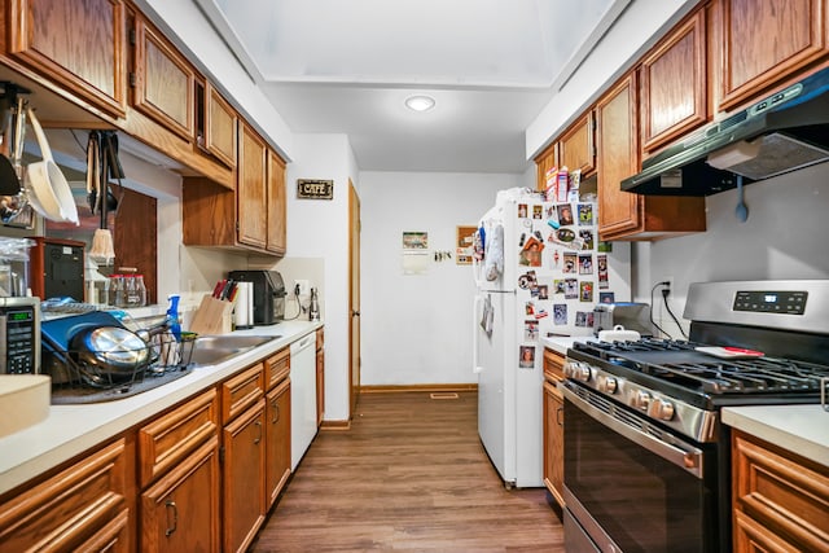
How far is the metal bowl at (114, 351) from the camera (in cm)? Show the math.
Edges: (69, 354), (150, 354)
Physical span: about 22.3 cm
Span in pixels = 150 - 69 = 81 px
Focal length: about 390 px
Distance = focal length * physical span / span in pixels = 390 * 22.3 / 81 = 107.4 cm
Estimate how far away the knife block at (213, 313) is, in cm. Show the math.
Edges: (189, 325), (232, 325)
Physical span: about 24.9 cm
Span in pixels = 232 - 189 = 43 px
Distance = focal length * physical span / span in pixels = 390 * 24.9 / 43 = 225.8 cm
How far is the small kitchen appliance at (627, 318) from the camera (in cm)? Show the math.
Edges: (593, 316), (651, 319)
Physical span: about 29.6 cm
Span in pixels = sqrt((651 - 593)^2 + (319 - 316)^2) = 58 px
Distance = focal length * physical span / span in pixels = 390 * 29.6 / 58 = 199.0 cm
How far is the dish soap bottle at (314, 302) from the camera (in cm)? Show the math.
Edges: (312, 287), (314, 321)
Physical span: about 26.8 cm
Span in pixels = sqrt((314 - 312)^2 + (321 - 287)^2) = 34 px
Distance = focal length * physical span / span in pixels = 390 * 26.8 / 34 = 307.4 cm
